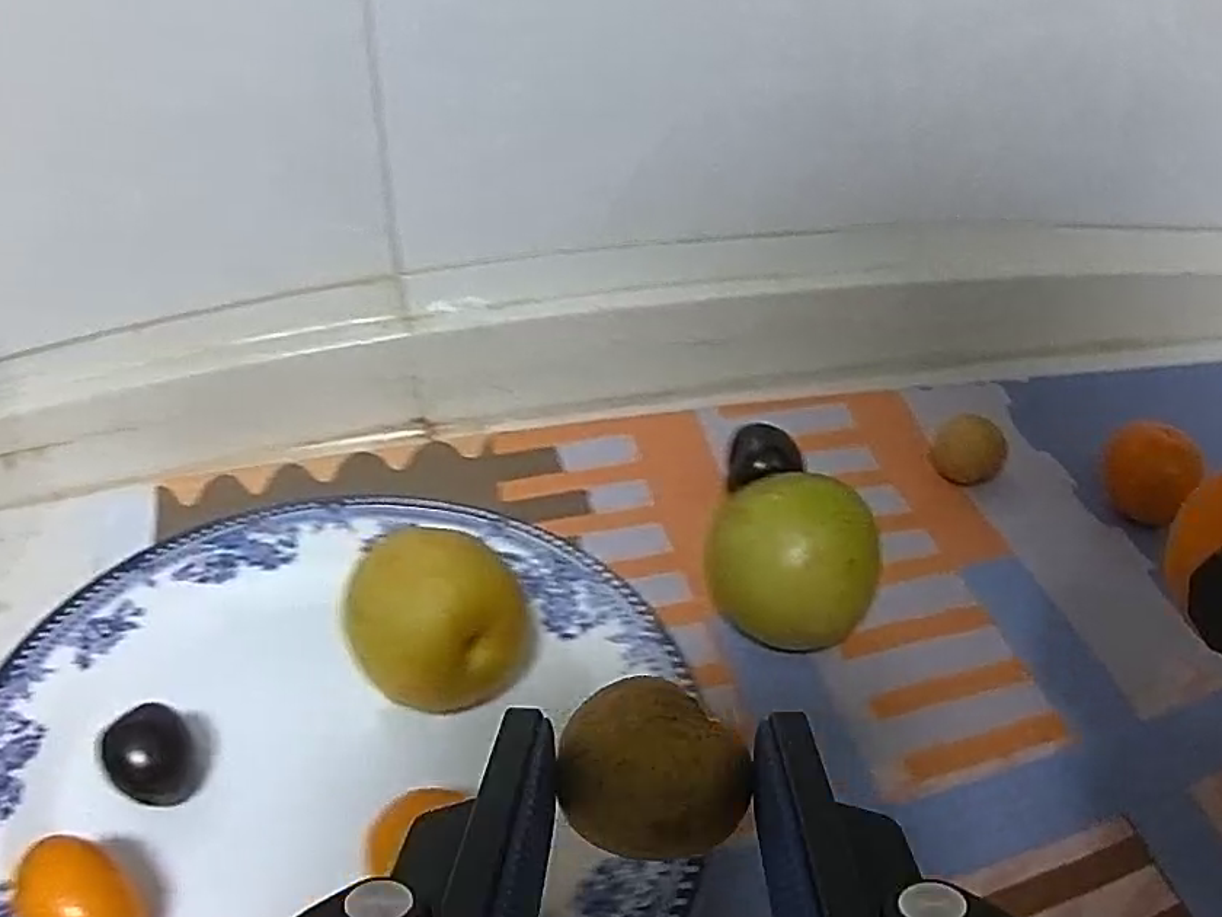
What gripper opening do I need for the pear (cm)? 4.6
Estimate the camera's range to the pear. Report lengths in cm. 20.9
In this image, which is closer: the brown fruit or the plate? brown fruit
